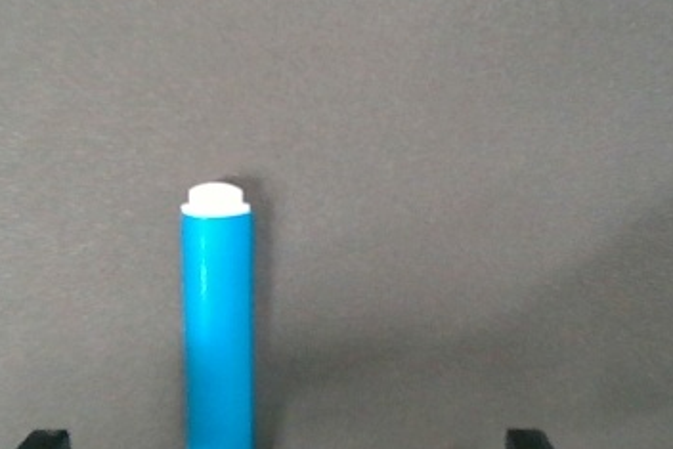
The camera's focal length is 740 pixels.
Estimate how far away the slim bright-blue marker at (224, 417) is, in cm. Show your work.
True size ≈ 1.5 cm
Opposite edges: (188, 417), (253, 417)
Size in the image = 253 − 188 = 65 px
Distance from the camera = focal length × true size ÷ size in the image = 740 × 1.5 ÷ 65 = 17.1 cm
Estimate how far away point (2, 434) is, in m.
0.18
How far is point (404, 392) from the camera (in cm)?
17.6
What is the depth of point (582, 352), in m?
0.17
